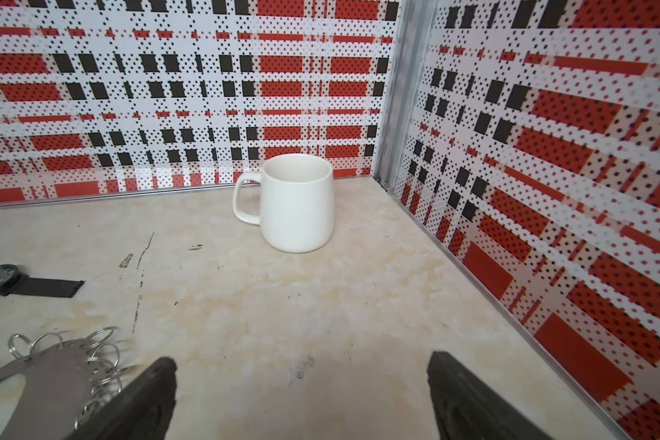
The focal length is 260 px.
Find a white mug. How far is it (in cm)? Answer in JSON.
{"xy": [294, 219], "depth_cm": 28.5}
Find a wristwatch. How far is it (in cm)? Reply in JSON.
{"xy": [4, 280], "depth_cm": 26.5}
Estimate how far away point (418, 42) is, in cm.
39.6
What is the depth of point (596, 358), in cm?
23.7
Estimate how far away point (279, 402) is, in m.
0.190
